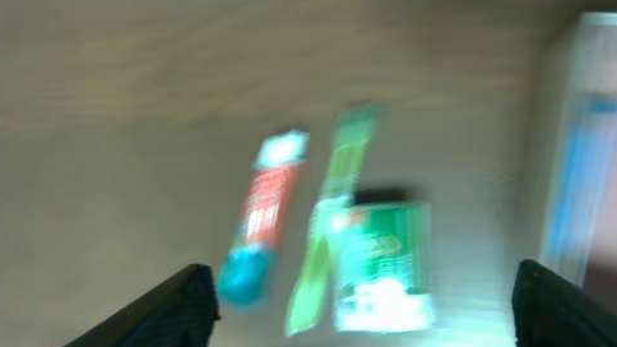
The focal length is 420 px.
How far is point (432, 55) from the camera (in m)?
0.31
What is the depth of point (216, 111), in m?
0.35
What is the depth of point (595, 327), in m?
0.06
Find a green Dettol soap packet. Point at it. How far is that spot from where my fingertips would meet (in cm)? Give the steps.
Where the fingertips would meet: at (348, 284), depth: about 9.5 cm
Green Dettol soap packet: at (383, 302), depth: about 29.0 cm
Forward = object depth - fingertip depth = 29.0 - 9.5 = 19.5 cm
Right of the fingertips: about 2.2 cm
Down from the fingertips: about 8.3 cm
Distance = sqrt(forward^2 + right^2 + down^2) = sqrt(19.5^2 + 2.2^2 + 8.3^2) = 21.3 cm
